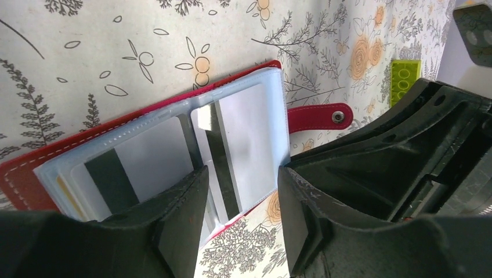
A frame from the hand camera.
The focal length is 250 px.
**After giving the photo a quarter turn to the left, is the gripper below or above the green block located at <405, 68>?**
Below.

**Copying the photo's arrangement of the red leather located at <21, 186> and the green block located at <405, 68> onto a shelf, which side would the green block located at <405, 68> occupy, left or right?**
Right.

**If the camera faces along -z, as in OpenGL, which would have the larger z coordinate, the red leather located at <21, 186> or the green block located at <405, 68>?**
The red leather.

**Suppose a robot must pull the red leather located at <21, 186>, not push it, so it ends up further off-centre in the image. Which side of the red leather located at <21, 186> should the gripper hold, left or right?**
Left.

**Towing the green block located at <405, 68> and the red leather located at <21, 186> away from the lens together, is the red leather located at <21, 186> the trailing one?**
Yes.

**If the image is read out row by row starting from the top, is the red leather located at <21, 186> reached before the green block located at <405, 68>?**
No.

